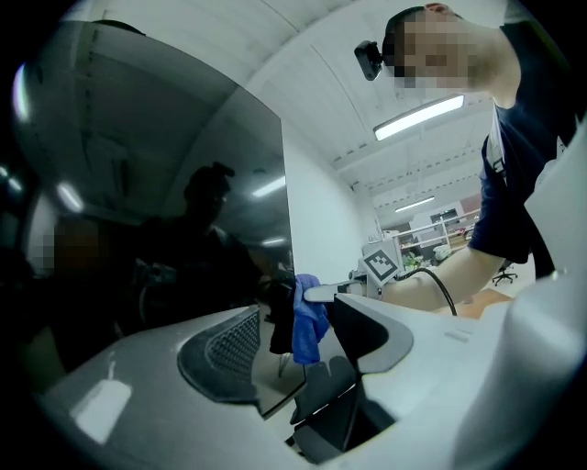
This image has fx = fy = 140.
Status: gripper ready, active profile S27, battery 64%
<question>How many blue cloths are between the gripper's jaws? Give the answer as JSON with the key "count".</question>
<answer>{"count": 1}</answer>
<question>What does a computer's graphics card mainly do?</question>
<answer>It processes and renders the images shown on the screen.</answer>
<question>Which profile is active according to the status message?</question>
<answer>Profile S27</answer>
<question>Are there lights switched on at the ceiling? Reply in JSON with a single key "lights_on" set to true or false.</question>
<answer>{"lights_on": true}</answer>
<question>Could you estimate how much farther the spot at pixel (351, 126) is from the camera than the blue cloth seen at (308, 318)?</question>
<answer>1.25 m</answer>
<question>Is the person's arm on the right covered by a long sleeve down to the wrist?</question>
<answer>No, the forearm is bare.</answer>
